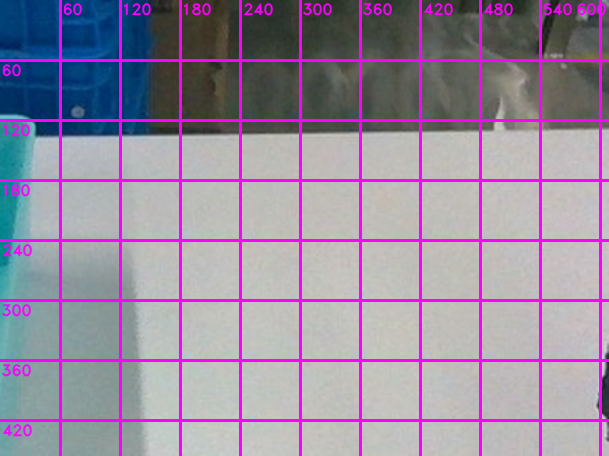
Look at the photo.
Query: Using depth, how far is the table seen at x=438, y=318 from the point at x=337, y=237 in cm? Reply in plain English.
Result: ~8.9 cm
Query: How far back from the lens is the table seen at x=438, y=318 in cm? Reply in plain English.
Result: Its depth is about 51.0 cm.
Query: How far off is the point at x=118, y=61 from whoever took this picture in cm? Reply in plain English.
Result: Depth: 71.6 cm.
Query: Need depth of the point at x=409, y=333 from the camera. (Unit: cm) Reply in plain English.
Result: 49.5 cm from the camera.
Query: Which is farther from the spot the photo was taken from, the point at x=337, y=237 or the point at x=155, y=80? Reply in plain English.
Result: The point at x=155, y=80.
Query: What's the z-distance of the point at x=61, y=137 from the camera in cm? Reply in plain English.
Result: Estimated at 67.7 cm.
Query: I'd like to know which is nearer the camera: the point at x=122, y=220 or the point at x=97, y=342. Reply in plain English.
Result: Should be the point at x=97, y=342.
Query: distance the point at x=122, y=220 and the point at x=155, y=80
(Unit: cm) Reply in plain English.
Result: About 59.5 cm, straight-line.
